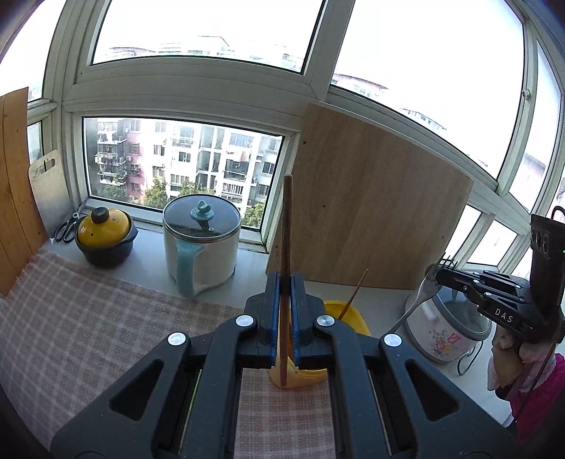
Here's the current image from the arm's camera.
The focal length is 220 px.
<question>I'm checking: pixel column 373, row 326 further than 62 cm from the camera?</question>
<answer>nope</answer>
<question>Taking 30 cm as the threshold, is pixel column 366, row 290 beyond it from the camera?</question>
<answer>yep</answer>
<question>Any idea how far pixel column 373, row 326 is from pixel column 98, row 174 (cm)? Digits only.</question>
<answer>92.6</answer>
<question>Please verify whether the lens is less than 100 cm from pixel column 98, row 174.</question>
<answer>yep</answer>
